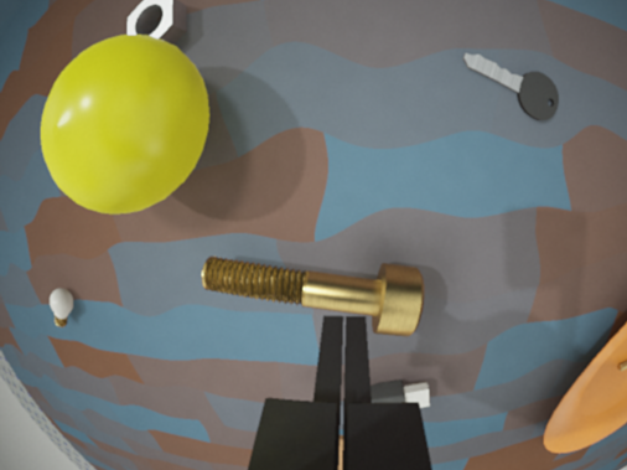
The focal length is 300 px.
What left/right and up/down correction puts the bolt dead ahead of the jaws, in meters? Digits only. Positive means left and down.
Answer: +0.007, -0.005
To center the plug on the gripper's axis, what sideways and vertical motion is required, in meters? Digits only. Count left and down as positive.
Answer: -0.031, +0.068
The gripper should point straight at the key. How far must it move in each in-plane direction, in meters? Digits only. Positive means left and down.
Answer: -0.078, -0.091
